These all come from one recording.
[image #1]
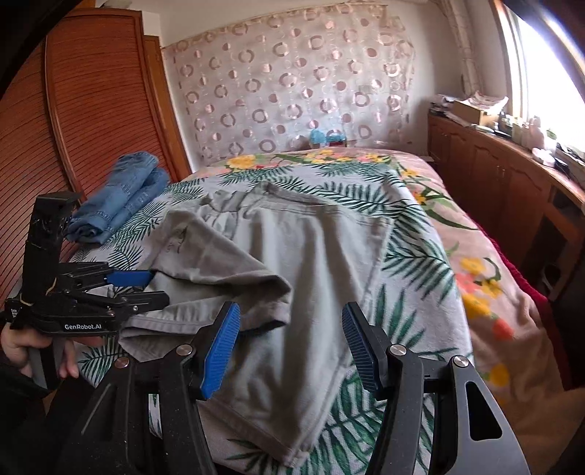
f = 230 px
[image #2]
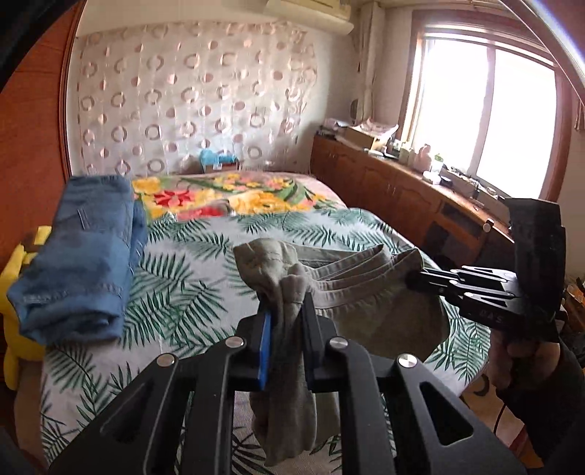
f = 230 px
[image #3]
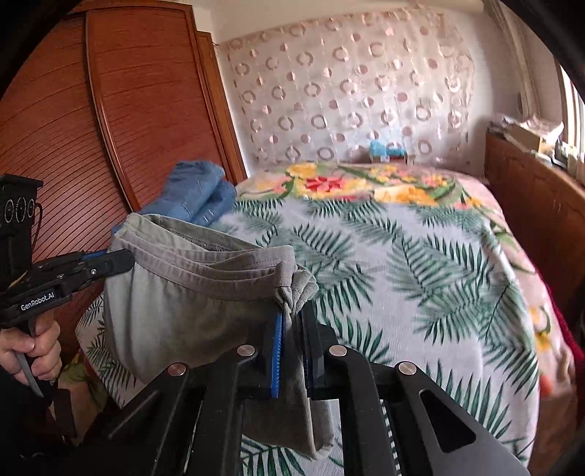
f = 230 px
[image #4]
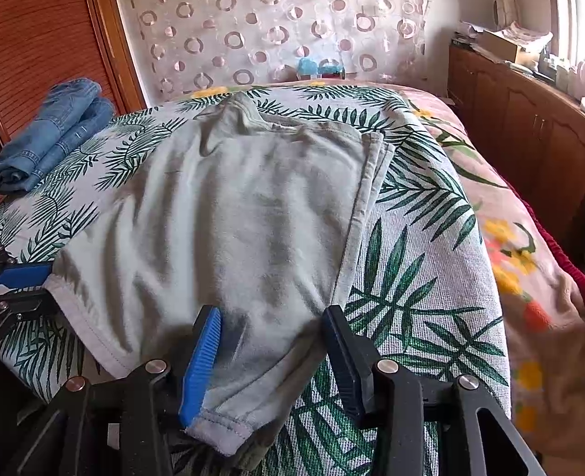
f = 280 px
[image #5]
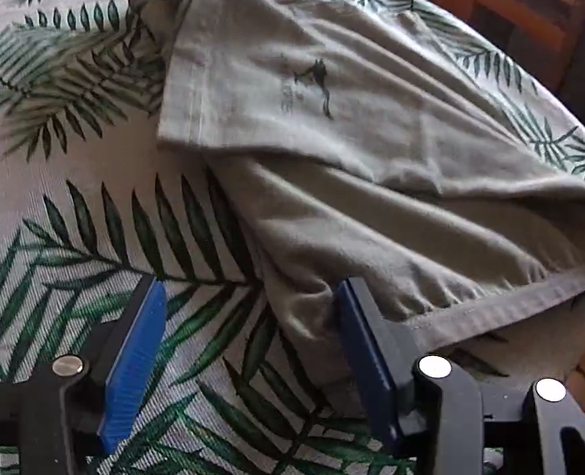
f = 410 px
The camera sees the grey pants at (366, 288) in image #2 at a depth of 16.6 centimeters.
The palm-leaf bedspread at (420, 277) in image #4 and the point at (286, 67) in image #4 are 214.3 centimeters apart.
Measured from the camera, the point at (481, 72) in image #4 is 123.3 centimeters away.
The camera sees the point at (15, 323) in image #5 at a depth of 11.6 centimeters.
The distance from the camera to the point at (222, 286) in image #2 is 29.6 centimeters.
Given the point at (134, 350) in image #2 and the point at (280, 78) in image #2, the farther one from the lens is the point at (280, 78) in image #2.
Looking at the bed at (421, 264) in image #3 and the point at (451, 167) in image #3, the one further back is the point at (451, 167) in image #3.
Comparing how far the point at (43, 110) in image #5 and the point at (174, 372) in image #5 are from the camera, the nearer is the point at (174, 372) in image #5.
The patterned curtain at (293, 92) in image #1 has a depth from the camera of 169.2 centimeters.
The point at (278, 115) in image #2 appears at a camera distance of 189.2 centimeters.
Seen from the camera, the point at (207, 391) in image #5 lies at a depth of 11.9 centimeters.
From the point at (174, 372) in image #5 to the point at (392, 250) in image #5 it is 8.4 centimeters.
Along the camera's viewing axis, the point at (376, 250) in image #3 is 31.2 centimeters out.
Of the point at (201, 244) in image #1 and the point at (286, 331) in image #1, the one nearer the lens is the point at (286, 331) in image #1.
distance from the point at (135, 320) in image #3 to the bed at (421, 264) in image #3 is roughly 32.5 centimeters
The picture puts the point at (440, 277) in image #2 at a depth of 16.9 centimeters.
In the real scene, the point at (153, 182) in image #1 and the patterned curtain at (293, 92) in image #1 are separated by 180.1 centimeters, point to point.
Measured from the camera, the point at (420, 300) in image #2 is 17.2 centimeters away.
